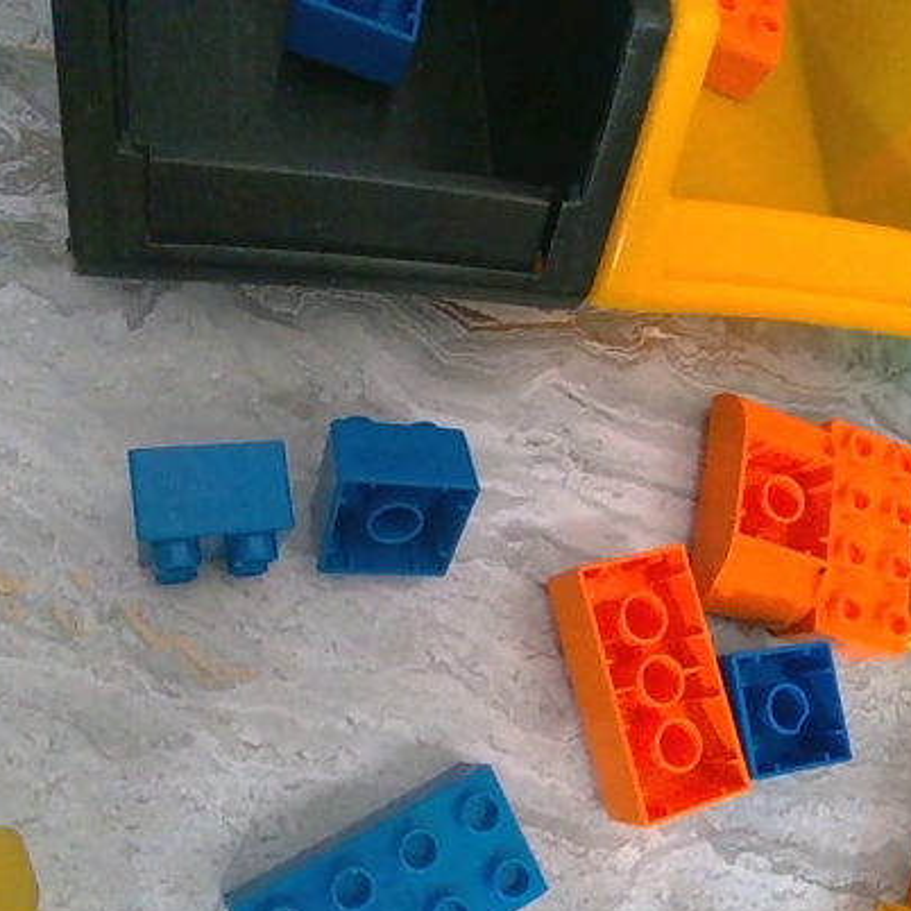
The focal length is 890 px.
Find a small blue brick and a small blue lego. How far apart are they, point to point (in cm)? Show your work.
Small blue brick: at (785, 701), depth ≈ 23.4 cm
Small blue lego: at (227, 488), depth ≈ 18.3 cm
Gap in the image plane ≈ 14.4 cm
Depth gap = 23.4 - 18.3 = 5.1 cm
Distance = √(gap in the image plane² + depth gap²) = √(14.4² + 5.1²) = 15.3 cm
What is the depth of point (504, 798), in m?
0.202
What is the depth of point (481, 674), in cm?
22.6
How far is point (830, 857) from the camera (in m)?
0.249
